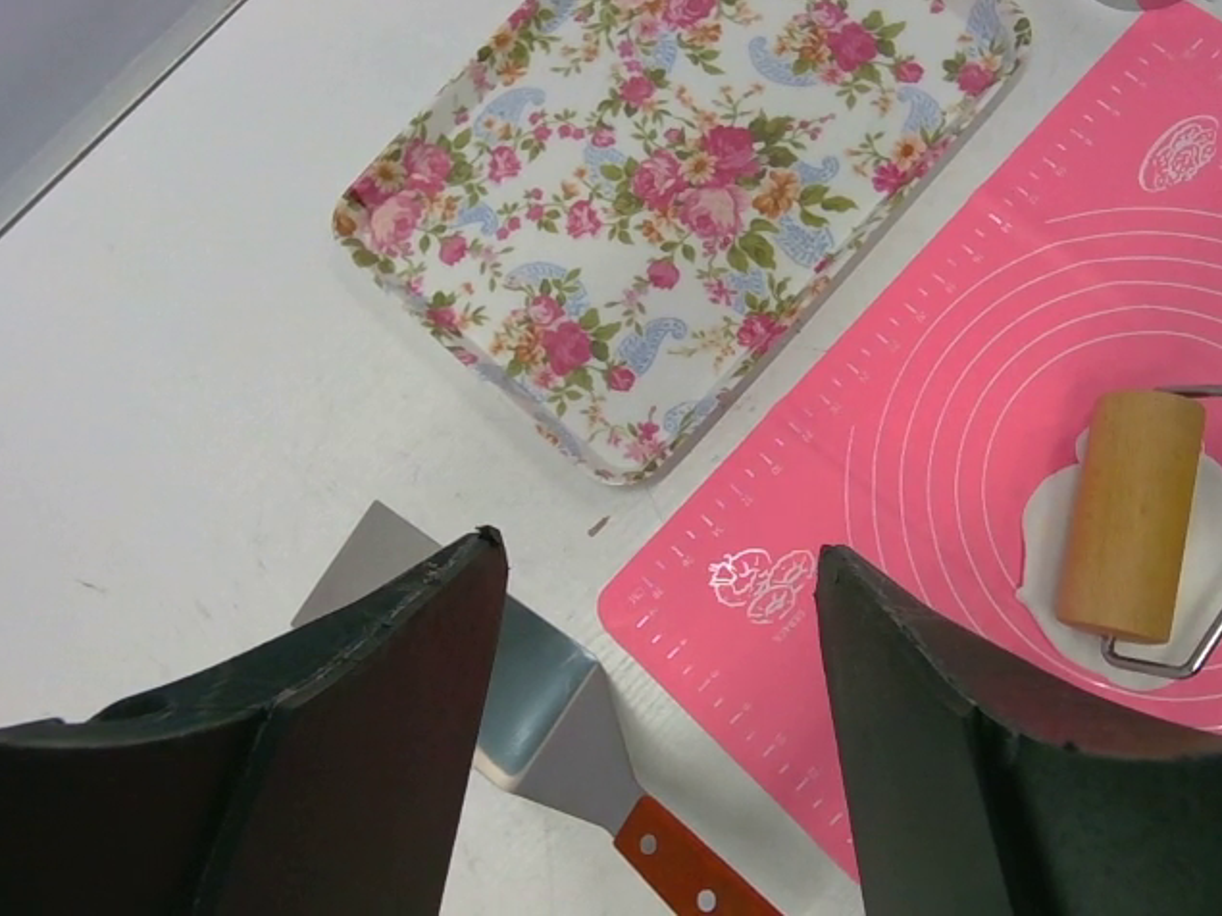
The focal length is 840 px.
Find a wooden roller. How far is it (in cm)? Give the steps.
Position in the image: (1140, 468)
Opposite edges: (1110, 636), (1151, 391)
Span in pixels = √((1151 − 1110)² + (636 − 391)²) = 248 px
Actual span ≈ 9.5 cm
Depth = focal length × actual span / span in pixels = 840 × 9.5 / 248 = 32.2 cm
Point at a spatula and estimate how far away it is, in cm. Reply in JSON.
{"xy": [549, 751], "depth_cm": 36.4}
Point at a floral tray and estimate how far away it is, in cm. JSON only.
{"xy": [636, 189], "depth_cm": 40.2}
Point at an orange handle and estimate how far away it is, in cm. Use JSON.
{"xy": [674, 859], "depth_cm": 29.8}
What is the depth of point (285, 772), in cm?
7.2
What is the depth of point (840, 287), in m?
0.39
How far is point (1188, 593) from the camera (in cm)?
34.1
